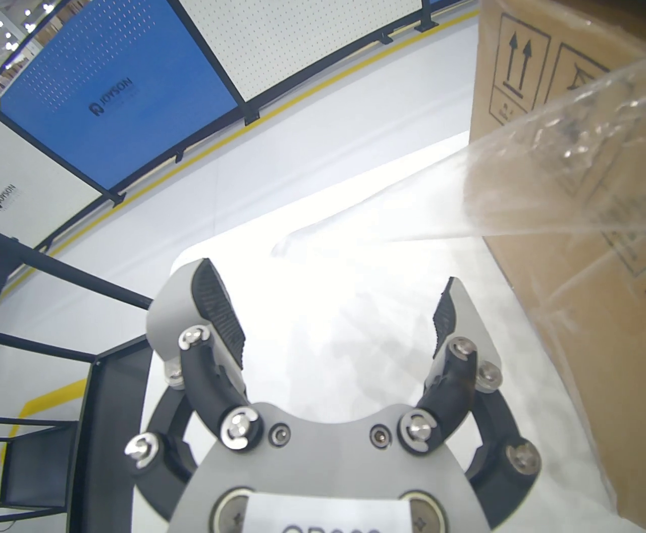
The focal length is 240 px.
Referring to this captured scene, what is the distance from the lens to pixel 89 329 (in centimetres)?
136.4

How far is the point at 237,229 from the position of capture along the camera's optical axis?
33.2cm

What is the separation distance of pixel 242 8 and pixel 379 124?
1.169 metres

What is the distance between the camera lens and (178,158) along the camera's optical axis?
2.003 meters

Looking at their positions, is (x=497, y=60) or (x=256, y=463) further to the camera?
(x=497, y=60)

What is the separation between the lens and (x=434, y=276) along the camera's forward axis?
0.683 ft

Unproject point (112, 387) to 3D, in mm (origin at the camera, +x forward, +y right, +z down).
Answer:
(585, -562, 313)

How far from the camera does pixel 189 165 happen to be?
191.2 centimetres

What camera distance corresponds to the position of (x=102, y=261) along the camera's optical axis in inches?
66.90

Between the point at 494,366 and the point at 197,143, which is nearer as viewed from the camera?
the point at 494,366

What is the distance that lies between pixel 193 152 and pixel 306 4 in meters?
1.360

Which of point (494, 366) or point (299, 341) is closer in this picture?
point (494, 366)

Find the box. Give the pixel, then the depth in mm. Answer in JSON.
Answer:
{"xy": [543, 98], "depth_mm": 89}

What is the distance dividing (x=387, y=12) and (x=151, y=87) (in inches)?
68.29

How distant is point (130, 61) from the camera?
1416 mm

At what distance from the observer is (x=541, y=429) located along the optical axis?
0.137 m

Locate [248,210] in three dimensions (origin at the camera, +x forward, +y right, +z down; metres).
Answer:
(1.361, -0.462, -0.319)

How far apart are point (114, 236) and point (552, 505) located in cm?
250.3
